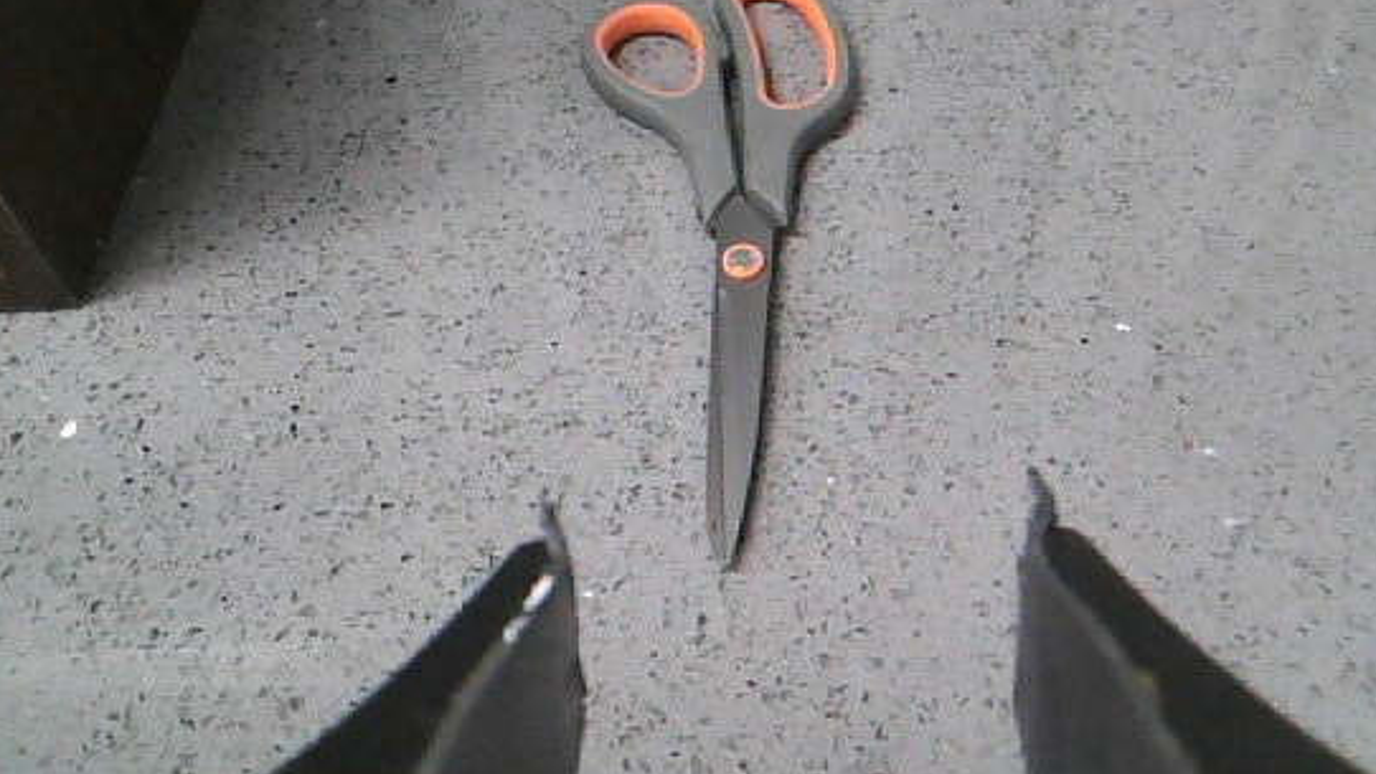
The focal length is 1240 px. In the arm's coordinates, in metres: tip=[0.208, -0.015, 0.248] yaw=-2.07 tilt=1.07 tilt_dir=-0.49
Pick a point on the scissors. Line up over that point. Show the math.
Scissors: at (729, 186)
Where the gripper would land: below the image
Gap right in the image ≈ -0.019 m
Gap up in the image ≈ 0.182 m
Image right, in the arm's axes = (cos(yaw), sin(yaw)) = (cos(-2.07), sin(-2.07)) = (-0.479, -0.878)
Image up, in the arm's axes = (-sin(yaw), cos(yaw)) = (0.878, -0.479)
Move = gap right · image right + gap up · image up = -0.019 · (-0.479, -0.878) + 0.182 · (0.878, -0.479) = (0.169, -0.070) m
Target = tip + move = (0.208, -0.015) + (0.169, -0.070) = (0.377, -0.085) m
Distance to move = √(0.169² + (-0.070)²) = 0.183 m
Already lined up (within 0.02 m)? 0.183 ≥ 0.02, so no
